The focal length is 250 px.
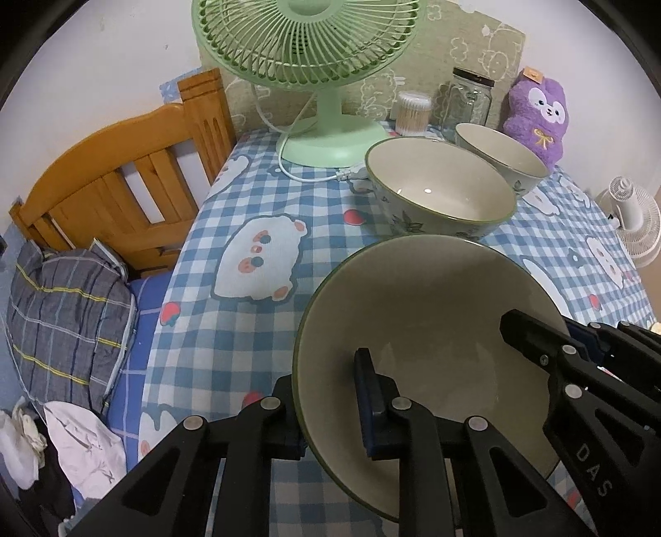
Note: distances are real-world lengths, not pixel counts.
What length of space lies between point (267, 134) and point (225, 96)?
0.117m

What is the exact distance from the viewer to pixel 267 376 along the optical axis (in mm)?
154

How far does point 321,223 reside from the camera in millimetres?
232

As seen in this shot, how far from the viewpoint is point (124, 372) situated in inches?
17.06

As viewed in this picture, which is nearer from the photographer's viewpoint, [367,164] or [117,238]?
[367,164]

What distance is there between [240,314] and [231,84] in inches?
16.04

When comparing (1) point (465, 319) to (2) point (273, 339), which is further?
(2) point (273, 339)

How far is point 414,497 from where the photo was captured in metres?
0.041

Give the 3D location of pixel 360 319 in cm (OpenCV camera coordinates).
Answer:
(1.3, 1.4, 11.8)

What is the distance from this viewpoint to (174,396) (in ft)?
0.463

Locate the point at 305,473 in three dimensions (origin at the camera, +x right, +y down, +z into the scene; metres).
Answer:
(-0.017, 0.109, 0.121)

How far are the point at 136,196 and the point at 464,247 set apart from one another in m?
0.669

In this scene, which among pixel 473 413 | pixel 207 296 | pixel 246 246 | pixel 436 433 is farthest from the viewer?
pixel 246 246

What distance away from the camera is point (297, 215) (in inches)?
9.38

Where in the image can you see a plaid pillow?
(66, 313)

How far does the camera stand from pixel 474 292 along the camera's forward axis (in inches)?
4.86

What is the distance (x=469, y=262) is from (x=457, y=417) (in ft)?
0.280

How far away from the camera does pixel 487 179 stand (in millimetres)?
184
